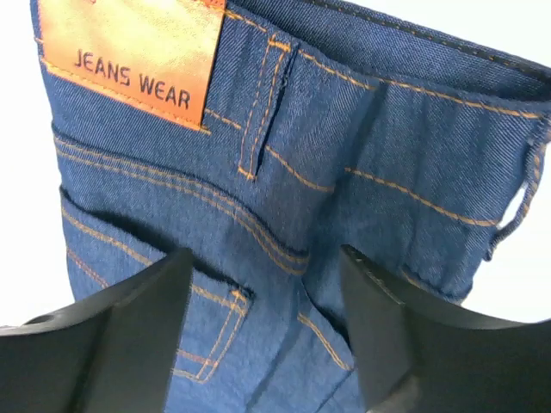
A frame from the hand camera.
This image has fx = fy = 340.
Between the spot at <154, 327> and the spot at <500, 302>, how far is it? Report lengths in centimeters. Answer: 14.5 centimeters
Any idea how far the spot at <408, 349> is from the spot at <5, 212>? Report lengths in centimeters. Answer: 38.7 centimeters
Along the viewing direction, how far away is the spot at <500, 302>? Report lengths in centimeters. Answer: 15.0 centimeters
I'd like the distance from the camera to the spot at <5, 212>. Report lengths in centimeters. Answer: 32.5 centimeters
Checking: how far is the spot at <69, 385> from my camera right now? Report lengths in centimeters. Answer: 6.2 centimeters
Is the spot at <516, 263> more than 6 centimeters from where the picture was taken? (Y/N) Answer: Y
